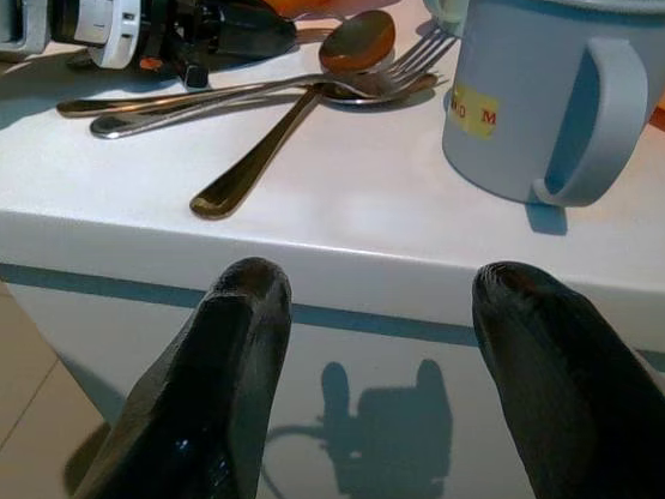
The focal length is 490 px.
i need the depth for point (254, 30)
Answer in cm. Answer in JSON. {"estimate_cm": 26.4}
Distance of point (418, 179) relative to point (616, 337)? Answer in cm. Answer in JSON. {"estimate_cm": 14.2}
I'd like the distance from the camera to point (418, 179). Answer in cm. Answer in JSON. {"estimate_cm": 20.7}
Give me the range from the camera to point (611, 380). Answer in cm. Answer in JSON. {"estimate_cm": 6.3}
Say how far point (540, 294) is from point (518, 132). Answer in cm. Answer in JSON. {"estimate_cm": 11.2}
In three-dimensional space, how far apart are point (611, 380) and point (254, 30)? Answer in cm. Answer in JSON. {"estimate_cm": 25.5}
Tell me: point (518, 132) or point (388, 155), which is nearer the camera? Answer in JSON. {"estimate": "point (518, 132)"}
